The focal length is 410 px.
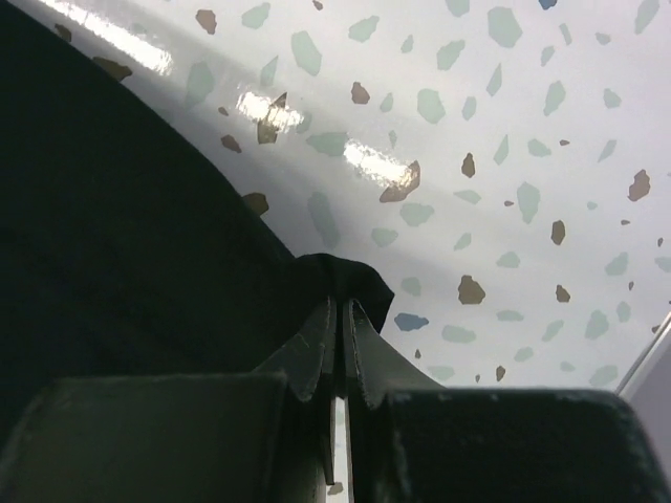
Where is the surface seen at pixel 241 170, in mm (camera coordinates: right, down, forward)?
(-52, -45, 211)

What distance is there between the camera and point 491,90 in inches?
8.21

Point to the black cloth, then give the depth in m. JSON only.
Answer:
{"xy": [126, 262], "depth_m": 0.204}

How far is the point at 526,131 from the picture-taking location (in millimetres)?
215

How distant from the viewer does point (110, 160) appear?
0.195 meters

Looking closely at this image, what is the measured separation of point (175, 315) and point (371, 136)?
13.5 cm

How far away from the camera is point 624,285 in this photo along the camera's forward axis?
243 mm

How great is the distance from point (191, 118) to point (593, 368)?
27.6 cm

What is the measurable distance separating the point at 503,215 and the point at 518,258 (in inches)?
1.07

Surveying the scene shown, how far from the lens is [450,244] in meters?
0.229

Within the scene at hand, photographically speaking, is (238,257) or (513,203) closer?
(238,257)

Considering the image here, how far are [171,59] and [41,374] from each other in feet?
0.560

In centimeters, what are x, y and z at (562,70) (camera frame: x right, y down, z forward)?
(11.2, -9.6, 20.8)

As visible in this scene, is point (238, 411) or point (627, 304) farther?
point (627, 304)

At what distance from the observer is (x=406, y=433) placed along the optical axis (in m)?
0.032

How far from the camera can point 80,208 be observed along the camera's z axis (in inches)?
7.82

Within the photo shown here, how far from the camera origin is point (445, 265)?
0.761 feet

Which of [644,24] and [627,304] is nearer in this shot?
[644,24]
